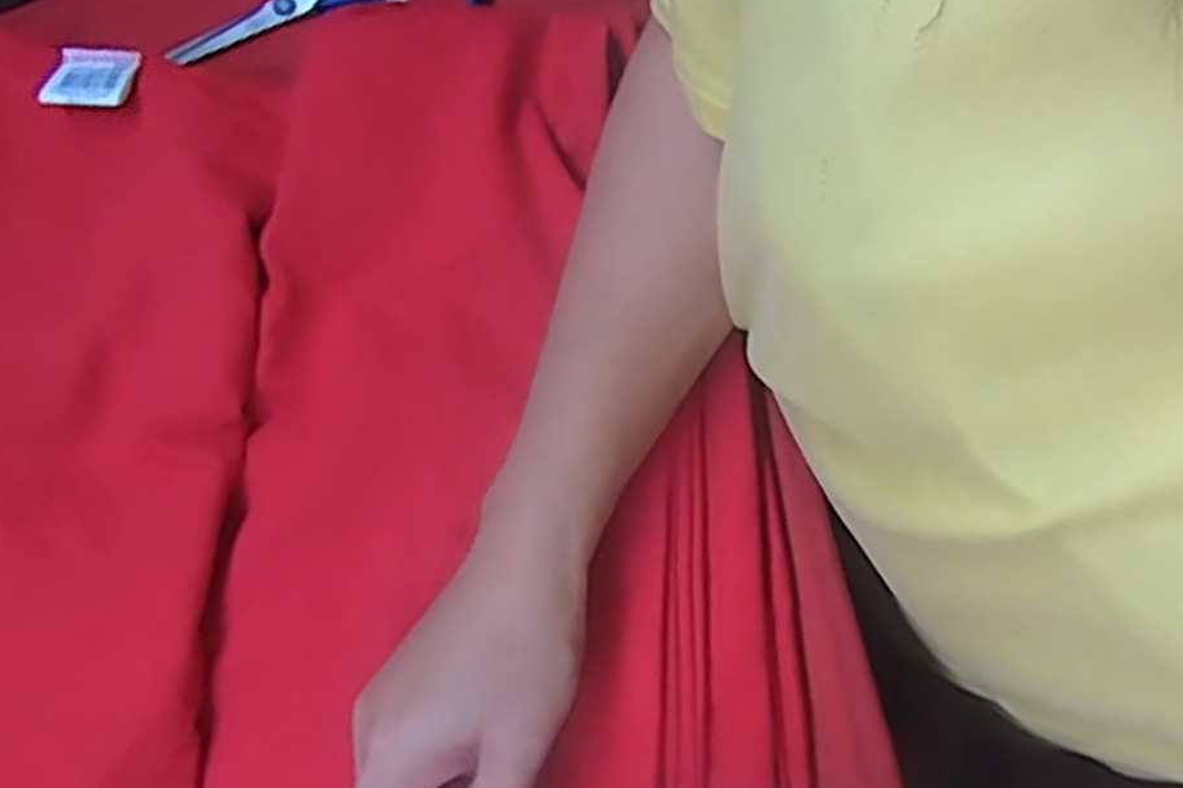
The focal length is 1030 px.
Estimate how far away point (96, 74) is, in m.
0.43
